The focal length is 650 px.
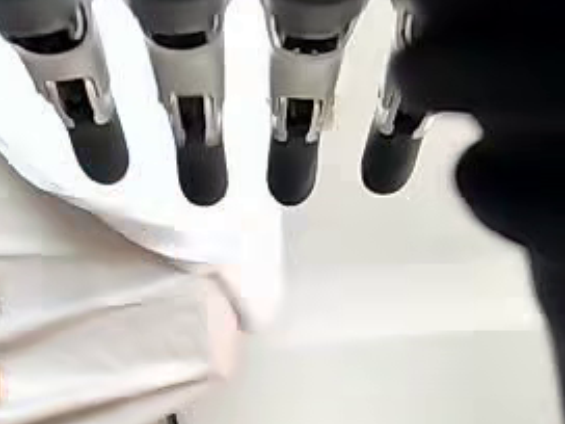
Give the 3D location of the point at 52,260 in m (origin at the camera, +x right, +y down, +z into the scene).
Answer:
(-0.288, 0.063, 0.822)

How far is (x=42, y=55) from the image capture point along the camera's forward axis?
13.2 centimetres

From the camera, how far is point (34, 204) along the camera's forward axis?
31.19 inches

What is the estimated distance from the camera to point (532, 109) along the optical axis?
2.89 inches

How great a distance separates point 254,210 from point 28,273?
0.298 m

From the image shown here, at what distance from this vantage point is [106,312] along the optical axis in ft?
2.759

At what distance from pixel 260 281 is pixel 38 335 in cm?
32.0

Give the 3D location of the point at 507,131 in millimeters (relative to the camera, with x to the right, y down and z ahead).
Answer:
(27, -9, 80)

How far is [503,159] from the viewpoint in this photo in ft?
0.273

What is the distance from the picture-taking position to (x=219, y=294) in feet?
2.908

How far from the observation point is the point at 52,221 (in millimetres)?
802

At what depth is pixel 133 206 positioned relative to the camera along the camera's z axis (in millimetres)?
718

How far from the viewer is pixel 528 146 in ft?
0.267

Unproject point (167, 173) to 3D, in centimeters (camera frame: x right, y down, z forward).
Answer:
(-12.5, -3.9, 72.6)

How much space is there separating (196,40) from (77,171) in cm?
57.0

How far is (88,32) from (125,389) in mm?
829
